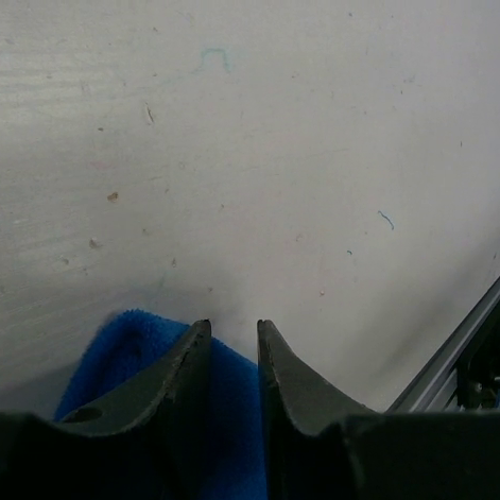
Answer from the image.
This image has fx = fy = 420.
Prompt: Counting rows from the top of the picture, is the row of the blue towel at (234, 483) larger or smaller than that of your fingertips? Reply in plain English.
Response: The row number is larger for the blue towel at (234, 483).

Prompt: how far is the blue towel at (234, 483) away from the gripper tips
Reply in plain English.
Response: Distance from the fingertips to the blue towel: 2.0in.

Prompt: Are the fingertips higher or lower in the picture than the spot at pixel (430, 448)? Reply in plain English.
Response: In the picture, the fingertips appear higher than the spot at pixel (430, 448).

